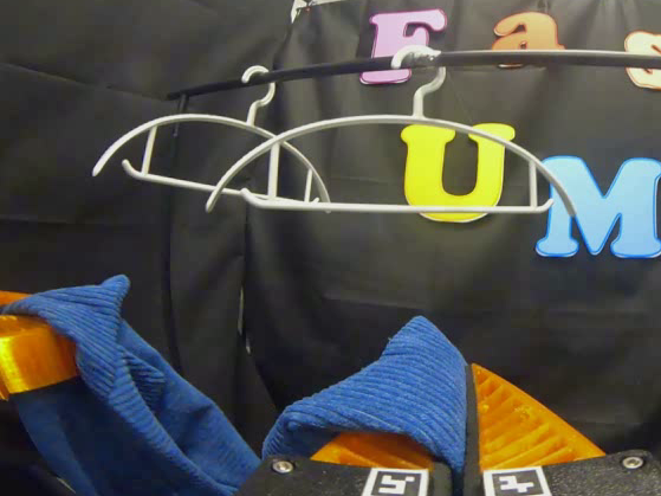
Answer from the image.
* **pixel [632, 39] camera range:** 27.0in
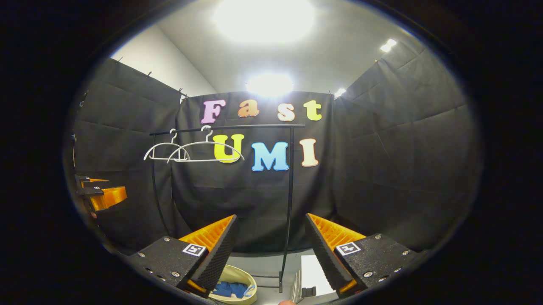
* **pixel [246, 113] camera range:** 52.1in
